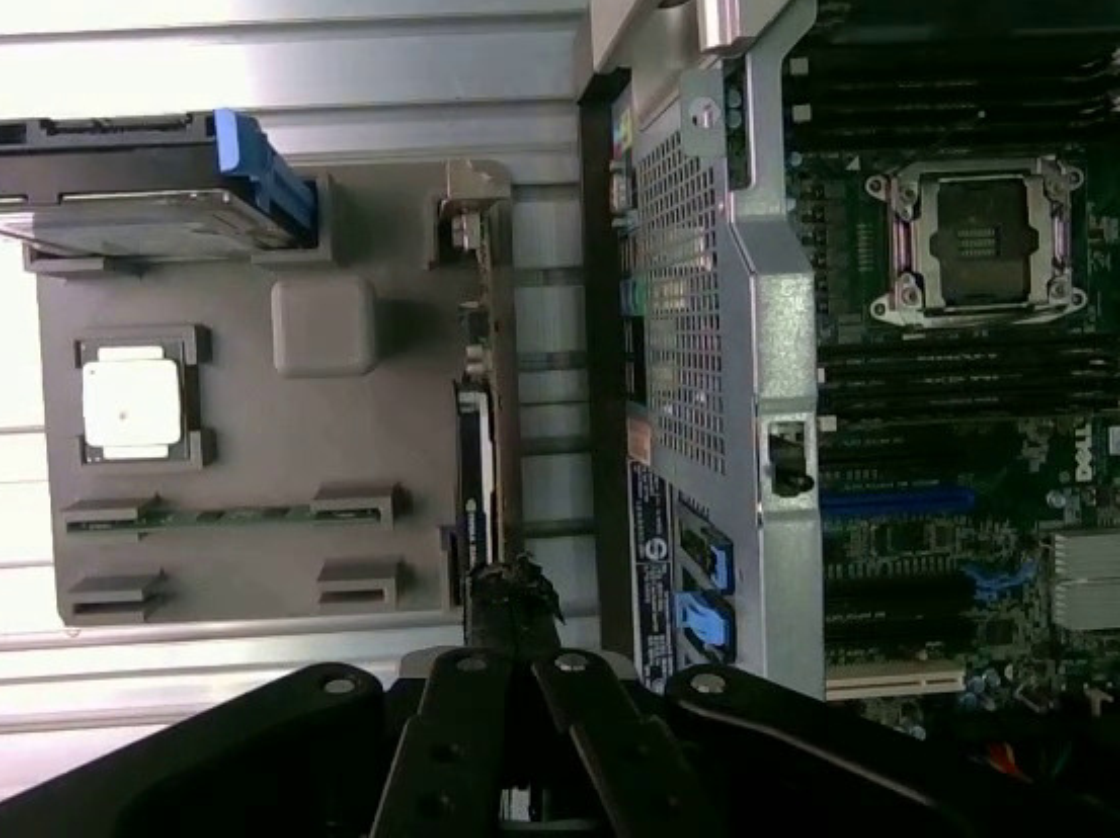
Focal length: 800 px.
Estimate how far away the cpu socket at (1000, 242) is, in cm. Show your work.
Real size ≈ 8.5 cm
Edges: (889, 246), (1070, 240)
Size in the image = sqrt((1070 - 889)^2 + (246 - 240)^2) = 181 px
Distance from the camera = focal length * real size / size in the image = 800 * 8.5 / 181 = 37.6 cm
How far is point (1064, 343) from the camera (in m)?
0.36
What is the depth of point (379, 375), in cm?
36.8
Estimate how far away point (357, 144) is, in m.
0.37
